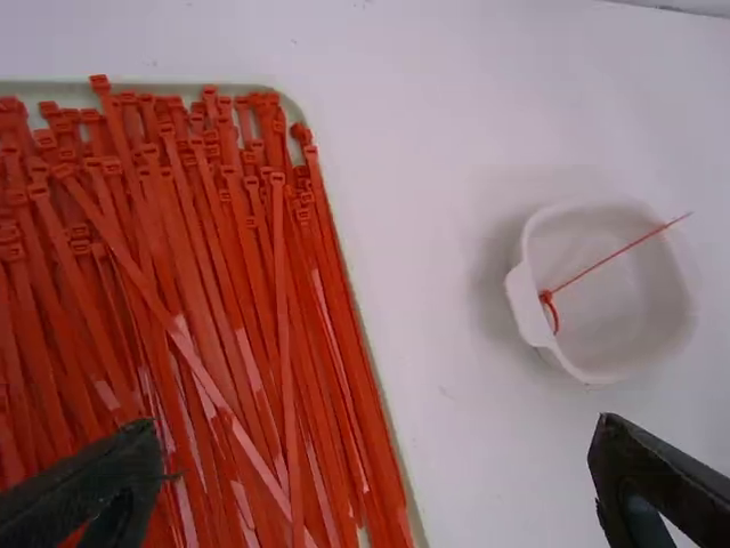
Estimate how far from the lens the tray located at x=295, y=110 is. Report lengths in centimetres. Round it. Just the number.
32
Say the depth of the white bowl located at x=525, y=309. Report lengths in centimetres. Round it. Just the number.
31
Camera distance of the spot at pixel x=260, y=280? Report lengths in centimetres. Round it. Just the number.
27
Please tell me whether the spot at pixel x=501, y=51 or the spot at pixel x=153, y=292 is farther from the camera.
spot at pixel x=501, y=51
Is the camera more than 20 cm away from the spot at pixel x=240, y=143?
yes
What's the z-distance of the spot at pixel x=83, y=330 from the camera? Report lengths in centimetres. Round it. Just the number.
23
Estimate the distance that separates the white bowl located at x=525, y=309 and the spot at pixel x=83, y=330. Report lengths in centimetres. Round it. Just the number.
27
